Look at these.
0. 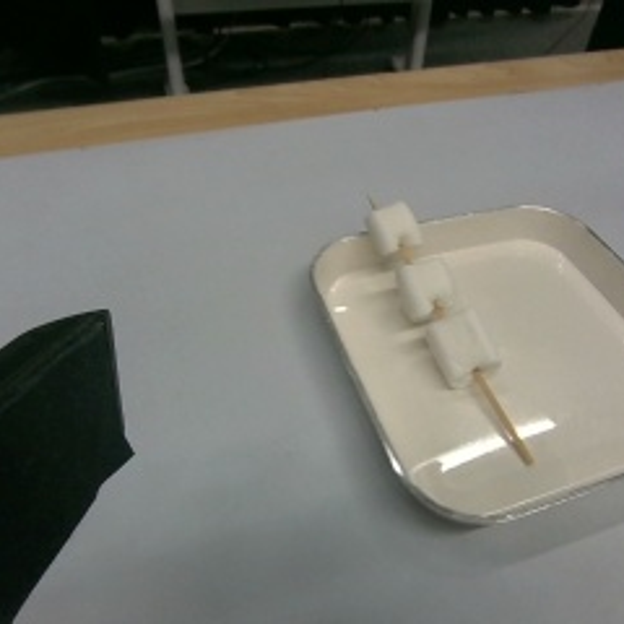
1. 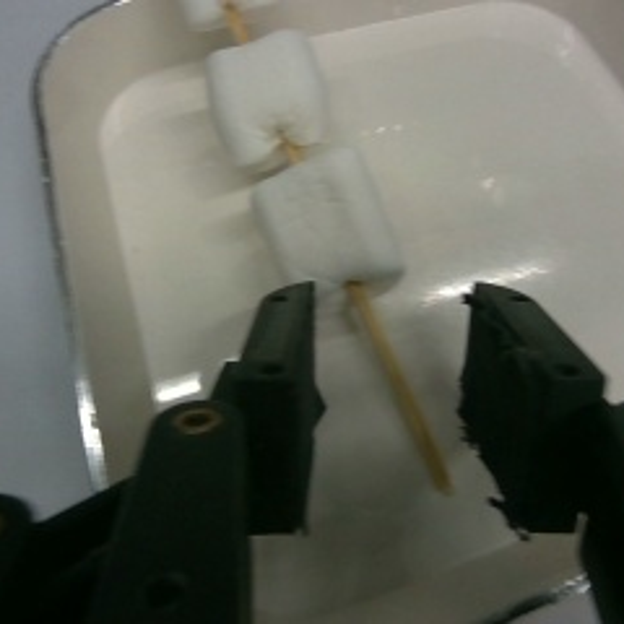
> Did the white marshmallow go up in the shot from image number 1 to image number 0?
No.
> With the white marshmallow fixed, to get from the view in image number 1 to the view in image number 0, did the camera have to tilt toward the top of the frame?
Yes.
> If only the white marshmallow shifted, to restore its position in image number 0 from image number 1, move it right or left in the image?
Right.
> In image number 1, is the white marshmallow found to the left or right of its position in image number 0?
Left.
